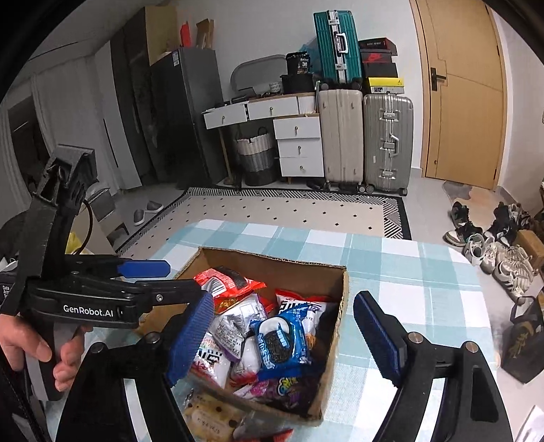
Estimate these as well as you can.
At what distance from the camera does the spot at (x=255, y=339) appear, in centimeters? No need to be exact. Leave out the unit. 20
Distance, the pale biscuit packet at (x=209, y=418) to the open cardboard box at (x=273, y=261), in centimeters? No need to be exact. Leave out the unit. 20
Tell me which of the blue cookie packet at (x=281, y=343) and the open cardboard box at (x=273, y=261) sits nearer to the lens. blue cookie packet
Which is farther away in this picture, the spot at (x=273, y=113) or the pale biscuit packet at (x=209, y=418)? spot at (x=273, y=113)
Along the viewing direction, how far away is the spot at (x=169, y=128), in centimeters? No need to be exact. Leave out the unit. 184
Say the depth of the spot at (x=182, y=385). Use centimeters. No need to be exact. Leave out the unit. 20
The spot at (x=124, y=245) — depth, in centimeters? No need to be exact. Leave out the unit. 144
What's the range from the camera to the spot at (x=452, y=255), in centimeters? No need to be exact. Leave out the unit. 31
